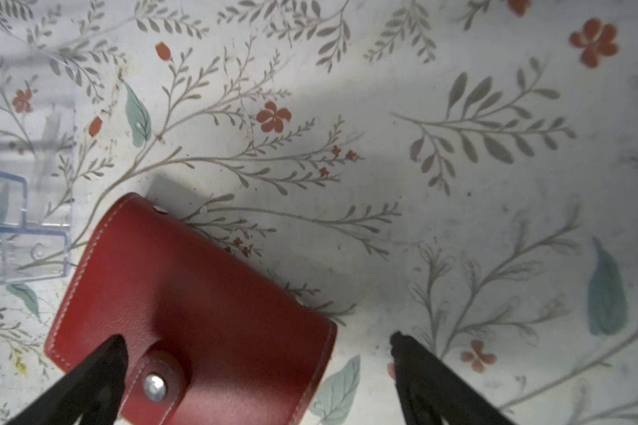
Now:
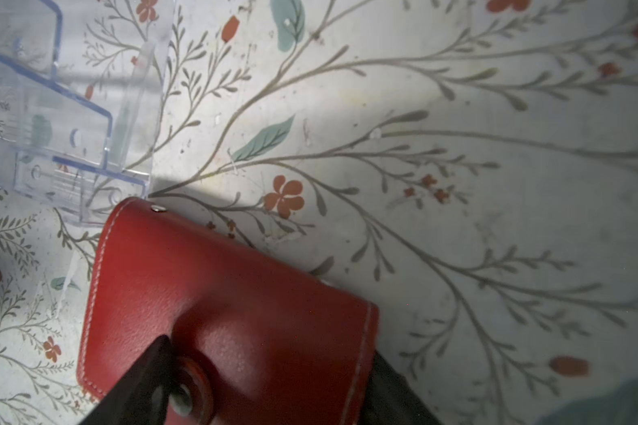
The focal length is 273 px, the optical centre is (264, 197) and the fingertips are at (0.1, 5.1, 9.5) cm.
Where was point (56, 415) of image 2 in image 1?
out of view
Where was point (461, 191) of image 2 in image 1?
[257, 247]
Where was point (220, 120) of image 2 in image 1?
[91, 198]
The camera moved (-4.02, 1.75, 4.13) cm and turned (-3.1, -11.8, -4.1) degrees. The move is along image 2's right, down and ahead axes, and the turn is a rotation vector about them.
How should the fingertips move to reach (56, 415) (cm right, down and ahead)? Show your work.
Match in image 1: out of view, so can't triangulate
Estimated depth ≈ 15.8 cm
Right of the camera ≈ -12.1 cm
Down from the camera ≈ 11.8 cm
Offset = (right, down, depth) − fingertips = (-12.1, 11.8, 15.8) − (0.1, 5.1, 9.5) = (-12.2, 6.7, 6.3) cm
Is that point where the fingertips would close? no
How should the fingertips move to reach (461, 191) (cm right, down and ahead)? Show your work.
Match in image 1: (257, 247)
Lens distortion: small
Without the rotation = (257, 247) rotated by (3.1, 11.8, 4.1) degrees = (310, 234)
Disparity in x = 310 − 461 = -151 px
Pixels from centre = 310 − 264 = 46 px
Depth = (focal length × move right − pixels from centre × move ahead) / disparity = (273 × (-4.02) − 46 × 4.13) / (-151) = (-1097.46 − 189.98) / (-151) = -1287.44 / (-151) = 8.5 cm
Right of the camera = (x − centre x) × depth / focal length = (461 − 264) × 8.5 / 273 = 6.1 cm
Down from the camera = (y − centre y) × depth / focal length = (191 − 197) × 8.5 / 273 = -0.2 cm
Offset = (right, down, depth) − fingertips = (6.1, -0.2, 8.5) − (0.1, 5.1, 9.5) = (6.0, -5.3, -1.0) cm
Is that point where the fingertips would close? no
